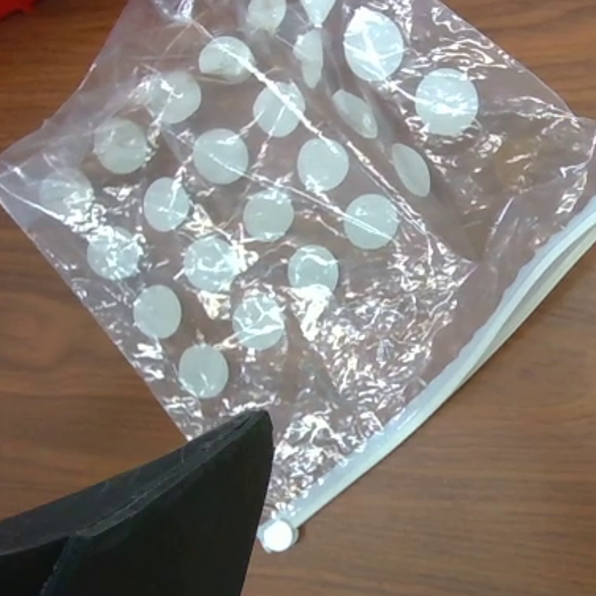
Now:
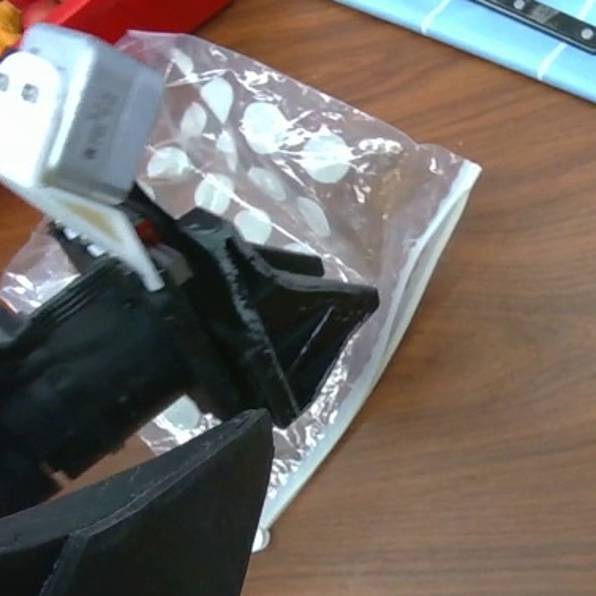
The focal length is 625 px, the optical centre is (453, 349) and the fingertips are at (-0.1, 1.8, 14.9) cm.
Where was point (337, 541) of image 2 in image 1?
[379, 555]
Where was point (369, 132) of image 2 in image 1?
[514, 85]
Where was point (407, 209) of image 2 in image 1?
[540, 191]
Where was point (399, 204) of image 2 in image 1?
[531, 183]
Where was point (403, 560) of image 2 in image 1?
[455, 591]
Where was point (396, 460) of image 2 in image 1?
[465, 480]
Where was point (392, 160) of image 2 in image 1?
[533, 127]
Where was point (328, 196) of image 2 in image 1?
[438, 151]
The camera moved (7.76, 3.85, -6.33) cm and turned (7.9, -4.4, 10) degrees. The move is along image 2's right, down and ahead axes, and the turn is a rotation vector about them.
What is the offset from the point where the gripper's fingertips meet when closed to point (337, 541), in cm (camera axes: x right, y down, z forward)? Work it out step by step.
In image 1: (379, 555)
Lens distortion: small
Without the rotation = (379, 555) rotated by (-7.9, 4.4, -10) degrees = (471, 661)
Parallax in x = 471 - 337 = 134 px
Pixels from centre = 471 - 453 = 18 px
Depth = (focal length × move right - pixels from centre × move ahead) / parallax = (625 × 7.76 - 18 × (-6.33)) / 134 = (4850 - (-113.94)) / 134 = 4963.94 / 134 = 37.0 cm
Right of the camera = (x - centre x) × depth / focal length = (337 - 453) × 37.0 / 625 = -6.9 cm
Down from the camera = (y - centre y) × depth / focal length = (541 - 349) × 37.0 / 625 = 11.4 cm
Offset = (right, down, depth) - fingertips = (-6.9, 11.4, 37.0) - (-0.1, 1.8, 14.9) = (-6.8, 9.6, 22.1) cm
Is that point where the fingertips would close? no
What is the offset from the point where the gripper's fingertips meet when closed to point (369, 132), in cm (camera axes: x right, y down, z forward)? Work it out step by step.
In image 1: (514, 85)
Lens distortion: small
Without the rotation = (514, 85) rotated by (-7.9, 4.4, -10) degrees = (521, 169)
Parallax in x = 521 - 369 = 152 px
Pixels from centre = 521 - 453 = 68 px
Depth = (focal length × move right - pixels from centre × move ahead) / parallax = (625 × 7.76 - 68 × (-6.33)) / 152 = (4850 - (-430.44)) / 152 = 5280.44 / 152 = 34.7 cm
Right of the camera ≈ -4.7 cm
Down from the camera ≈ -12.2 cm
Offset = (right, down, depth) - fingertips = (-4.7, -12.2, 34.7) - (-0.1, 1.8, 14.9) = (-4.6, -14.0, 19.8) cm
Is that point where the fingertips would close? no
